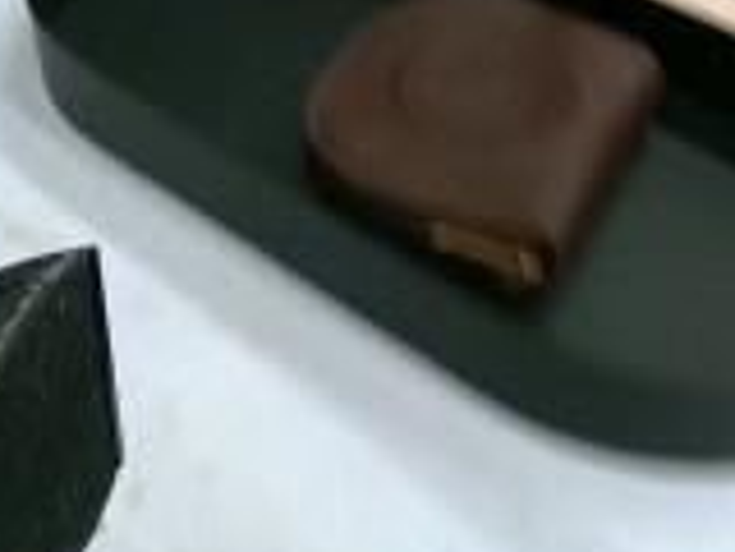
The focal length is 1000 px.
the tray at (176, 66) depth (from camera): 33.8 cm
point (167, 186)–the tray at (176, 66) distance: 6.8 cm
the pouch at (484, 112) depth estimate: 27.7 cm
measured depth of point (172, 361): 24.5 cm
